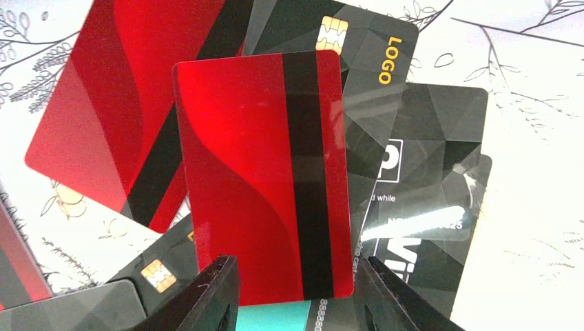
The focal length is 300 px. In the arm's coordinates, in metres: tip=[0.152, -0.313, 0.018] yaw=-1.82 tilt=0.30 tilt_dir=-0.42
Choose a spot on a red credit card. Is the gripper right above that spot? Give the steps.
Red credit card: pixel (260, 103)
Spot straight below the gripper: (297, 257)
Error right in the image ≈ -0.012 m
Error up in the image ≈ 0.054 m
Image right, in the arm's axes = (cos(yaw), sin(yaw)) = (cos(-1.82), sin(-1.82)) = (-0.247, -0.969)
Image up, in the arm's axes = (-sin(yaw), cos(yaw)) = (0.969, -0.247)
Move = error right × image right + error up × image up = -0.012 × (-0.247, -0.969) + 0.054 × (0.969, -0.247) = (0.055, -0.002) m
New position = tip + move = (0.152, -0.313) + (0.055, -0.002) = (0.207, -0.315) m
Length of the move = √(0.055² + (-0.002)²) = 0.055 m
Lined up (within 0.02 m)? 0.055 ≥ 0.02, so no
